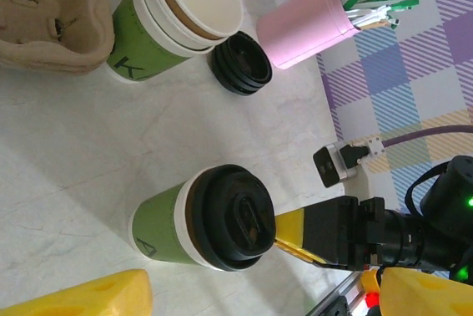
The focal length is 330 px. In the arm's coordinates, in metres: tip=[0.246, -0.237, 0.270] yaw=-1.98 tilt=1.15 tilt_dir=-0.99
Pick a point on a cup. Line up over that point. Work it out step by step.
Cup: at (163, 228)
Going straight down, the gripper lands at: (1, 299)
Gap right in the image ≈ 0.085 m
Gap up in the image ≈ 0.056 m
Image right, in the arm's axes = (cos(yaw), sin(yaw)) = (cos(-1.98), sin(-1.98)) = (-0.398, -0.917)
Image up, in the arm's axes = (-sin(yaw), cos(yaw)) = (0.917, -0.398)
Move = gap right × image right + gap up × image up = 0.085 × (-0.398, -0.917) + 0.056 × (0.917, -0.398) = (0.018, -0.100) m
Goal = tip + move = (0.246, -0.237) + (0.018, -0.100) = (0.264, -0.337) m
Distance to move = √(0.018² + (-0.100)²) = 0.102 m
Already lined up (within 0.02 m)? 0.102 ≥ 0.02, so no
